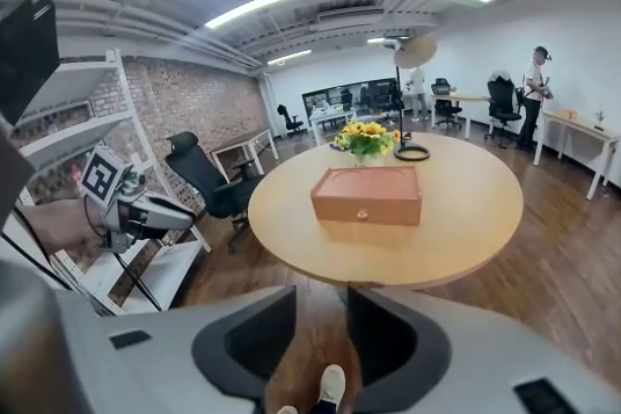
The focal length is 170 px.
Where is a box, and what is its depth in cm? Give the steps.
Position in the image: (366, 195)
Endpoints: (311, 195), (421, 195)
Span in pixels = 421 - 311 = 110 px
Actual span ~ 23.2 cm
Depth = focal length * actual span / span in pixels = 170 * 23.2 / 110 = 35.9 cm
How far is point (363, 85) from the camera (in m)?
4.54
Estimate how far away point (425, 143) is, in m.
0.73
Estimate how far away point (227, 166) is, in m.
3.06
